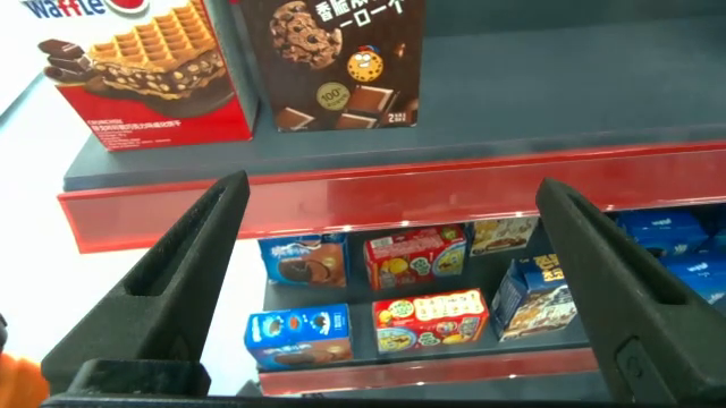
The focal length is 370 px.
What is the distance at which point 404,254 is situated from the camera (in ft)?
1.708

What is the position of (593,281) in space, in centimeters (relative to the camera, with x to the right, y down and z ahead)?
(5.9, 1.9, 9.5)

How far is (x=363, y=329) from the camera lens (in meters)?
0.530

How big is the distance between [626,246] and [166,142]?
232 mm

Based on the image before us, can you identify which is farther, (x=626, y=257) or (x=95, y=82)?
(x=95, y=82)

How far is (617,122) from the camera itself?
0.721ft

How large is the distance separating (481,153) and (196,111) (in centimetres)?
16.4

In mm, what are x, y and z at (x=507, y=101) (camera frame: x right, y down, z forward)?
(93, -69, 238)

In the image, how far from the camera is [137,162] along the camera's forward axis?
21.7 cm

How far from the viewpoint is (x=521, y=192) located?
0.222 meters

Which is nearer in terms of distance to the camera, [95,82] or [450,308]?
[95,82]

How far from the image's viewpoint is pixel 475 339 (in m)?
0.506

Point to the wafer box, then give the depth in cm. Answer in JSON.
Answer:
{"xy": [136, 68], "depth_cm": 18.7}

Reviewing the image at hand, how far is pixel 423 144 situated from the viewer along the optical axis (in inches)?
8.49

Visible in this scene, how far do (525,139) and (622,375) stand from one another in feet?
0.514

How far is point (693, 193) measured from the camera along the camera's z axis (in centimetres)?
22.5

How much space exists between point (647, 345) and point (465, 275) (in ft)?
1.673

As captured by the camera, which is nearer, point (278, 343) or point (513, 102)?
point (513, 102)
